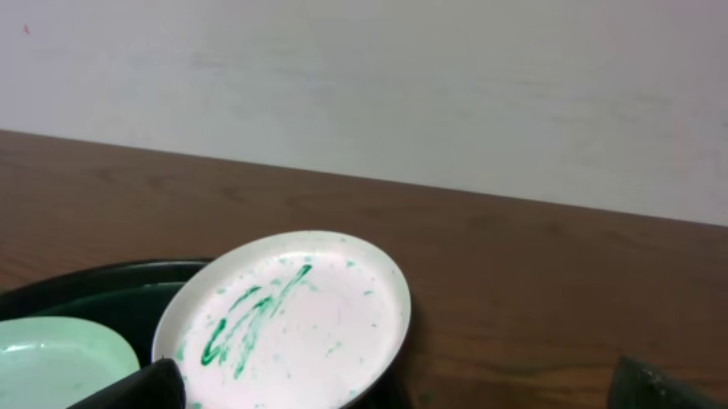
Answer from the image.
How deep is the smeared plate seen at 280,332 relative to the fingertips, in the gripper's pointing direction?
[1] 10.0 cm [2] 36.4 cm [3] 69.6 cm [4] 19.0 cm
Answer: [4]
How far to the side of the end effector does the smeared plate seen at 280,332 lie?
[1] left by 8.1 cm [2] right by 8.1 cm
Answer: [1]
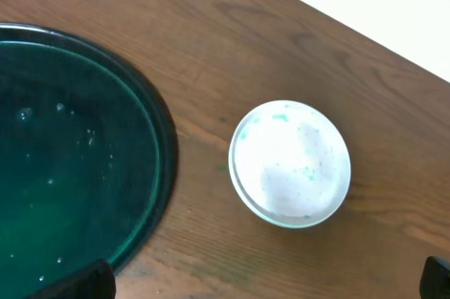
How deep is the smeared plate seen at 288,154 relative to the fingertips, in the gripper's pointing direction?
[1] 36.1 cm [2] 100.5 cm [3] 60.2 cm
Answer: [1]
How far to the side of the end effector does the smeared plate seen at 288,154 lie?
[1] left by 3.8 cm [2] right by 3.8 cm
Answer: [2]
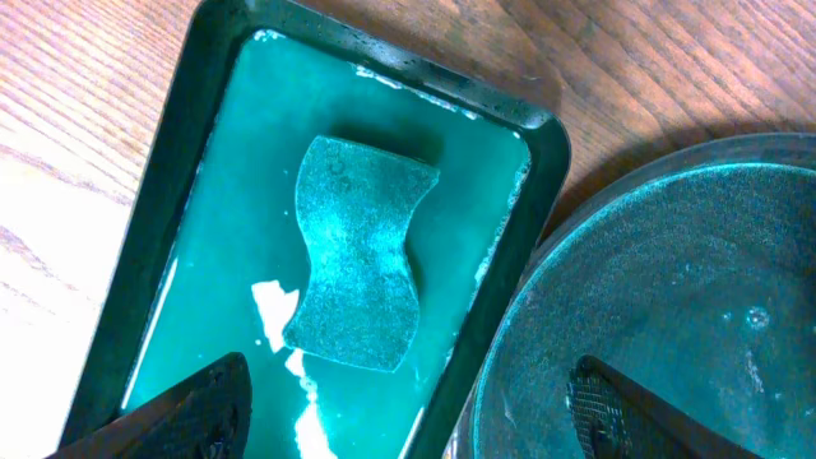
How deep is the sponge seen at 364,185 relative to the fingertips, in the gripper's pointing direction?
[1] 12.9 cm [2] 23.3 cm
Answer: [1]
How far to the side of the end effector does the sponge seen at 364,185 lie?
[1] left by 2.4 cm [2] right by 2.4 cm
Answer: [1]
